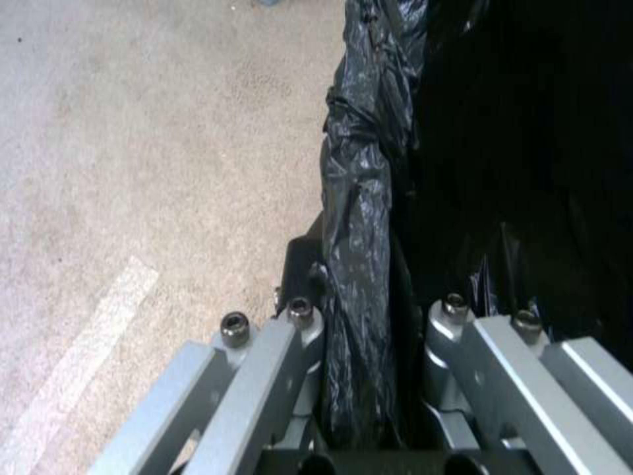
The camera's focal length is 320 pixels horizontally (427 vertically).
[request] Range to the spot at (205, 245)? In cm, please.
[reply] About 36.0 centimetres from the camera.
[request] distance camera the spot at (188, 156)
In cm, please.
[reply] Roughly 40.5 centimetres.
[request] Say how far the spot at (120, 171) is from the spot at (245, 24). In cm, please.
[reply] It comes to 23.5 centimetres.
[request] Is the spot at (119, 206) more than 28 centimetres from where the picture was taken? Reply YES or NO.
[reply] YES
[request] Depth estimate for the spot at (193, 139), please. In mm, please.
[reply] 413 millimetres or so.
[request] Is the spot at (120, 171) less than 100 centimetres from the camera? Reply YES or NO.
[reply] YES
